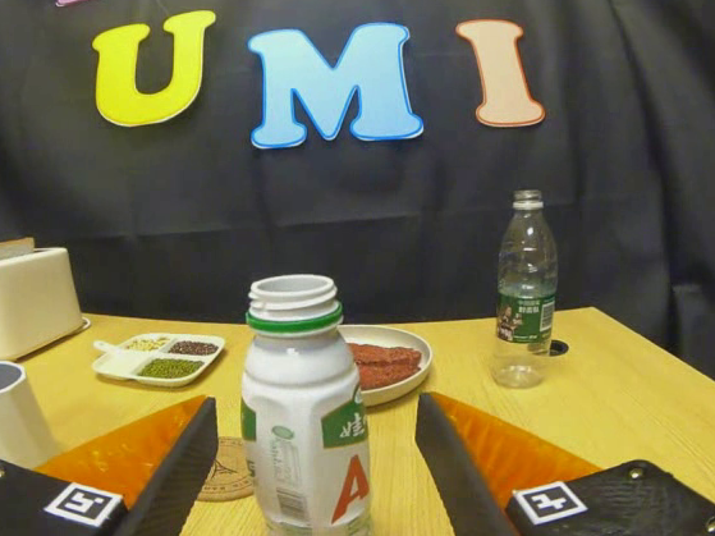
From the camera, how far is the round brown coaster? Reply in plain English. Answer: It's about 273 millimetres away.
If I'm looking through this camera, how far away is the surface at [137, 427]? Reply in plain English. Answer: 112 millimetres, roughly.
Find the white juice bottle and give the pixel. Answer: [306, 426]
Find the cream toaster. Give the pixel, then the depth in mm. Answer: [13, 301], 464 millimetres
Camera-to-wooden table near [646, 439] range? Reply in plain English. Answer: The wooden table near [646, 439] sits about 263 millimetres away.
